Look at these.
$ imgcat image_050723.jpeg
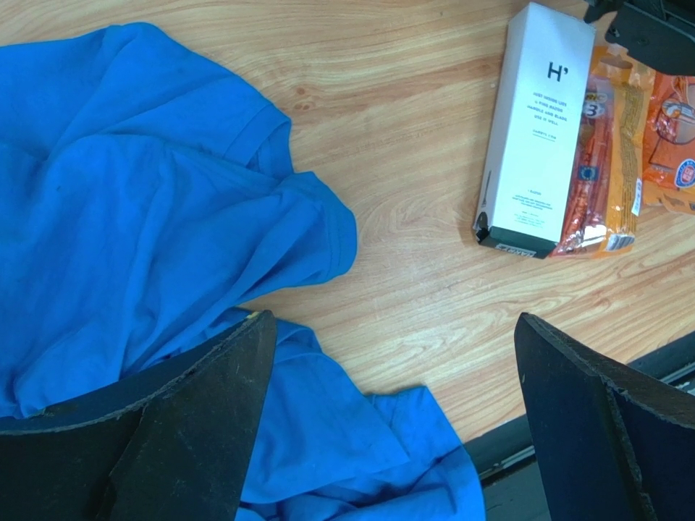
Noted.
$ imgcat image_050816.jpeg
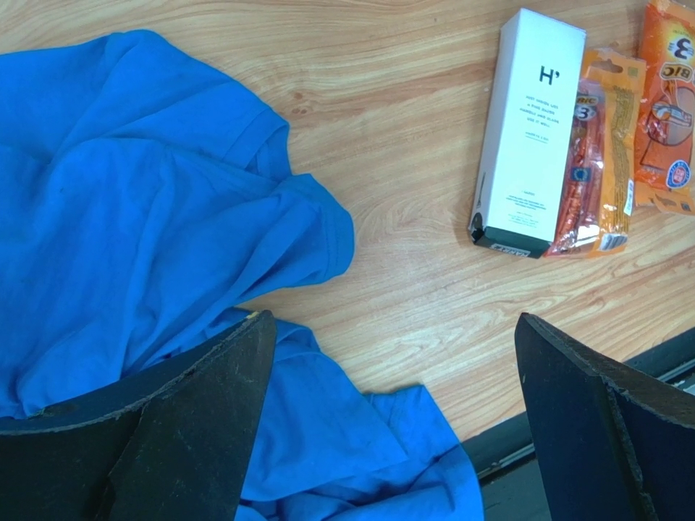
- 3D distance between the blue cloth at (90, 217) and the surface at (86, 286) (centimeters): 4.0
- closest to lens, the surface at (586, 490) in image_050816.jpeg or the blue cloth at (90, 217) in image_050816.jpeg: surface at (586, 490) in image_050816.jpeg
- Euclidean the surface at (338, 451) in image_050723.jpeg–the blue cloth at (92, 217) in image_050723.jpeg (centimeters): 20.2
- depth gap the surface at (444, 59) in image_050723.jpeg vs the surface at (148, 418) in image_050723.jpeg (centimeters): 26.7
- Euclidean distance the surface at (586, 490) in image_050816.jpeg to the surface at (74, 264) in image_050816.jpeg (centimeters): 28.2
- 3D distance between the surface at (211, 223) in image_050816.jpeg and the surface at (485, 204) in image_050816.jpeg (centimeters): 18.2
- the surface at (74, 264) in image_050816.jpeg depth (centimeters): 28.2
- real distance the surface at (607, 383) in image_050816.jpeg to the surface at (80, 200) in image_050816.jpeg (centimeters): 28.2
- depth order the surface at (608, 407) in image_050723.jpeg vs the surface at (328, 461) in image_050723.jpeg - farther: surface at (328, 461) in image_050723.jpeg
